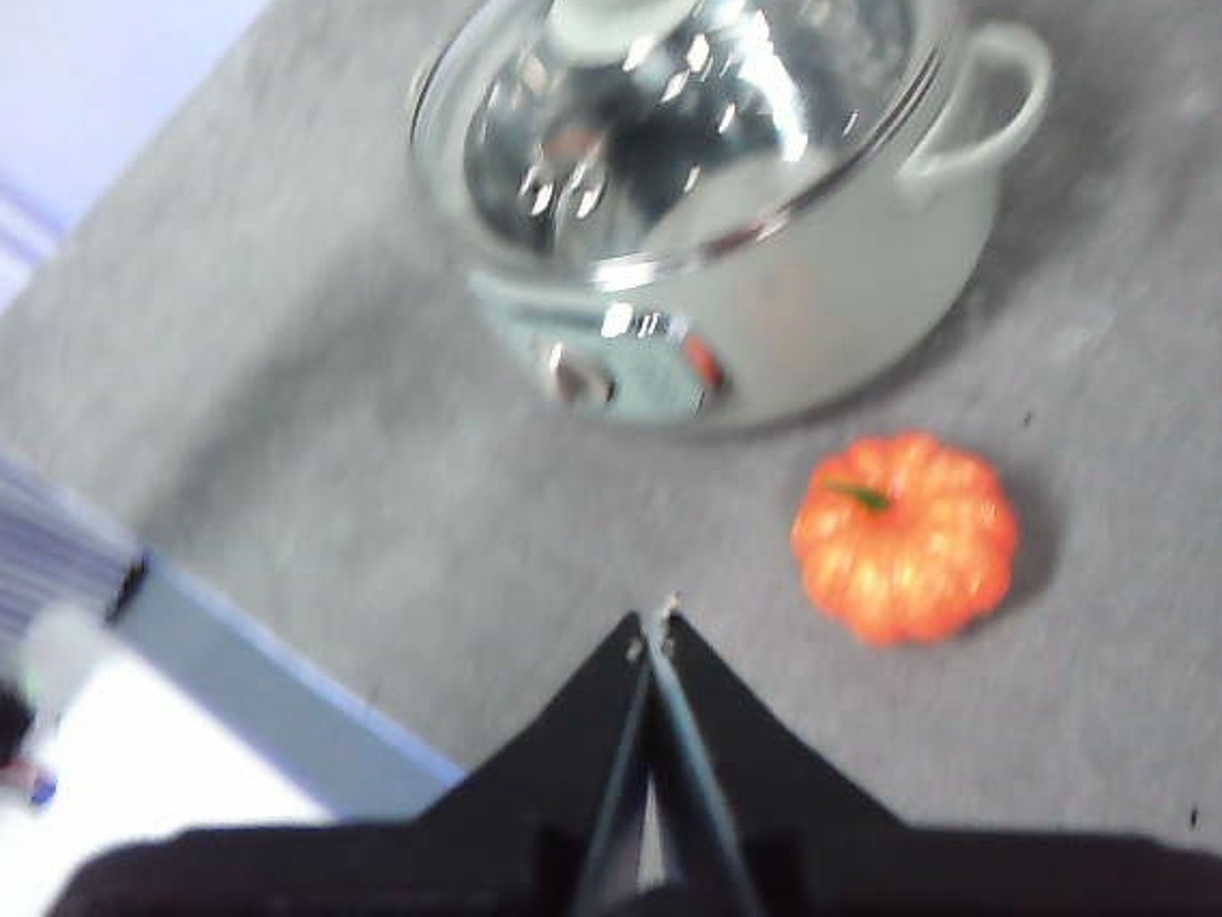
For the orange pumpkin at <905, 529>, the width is 8.1 cm.
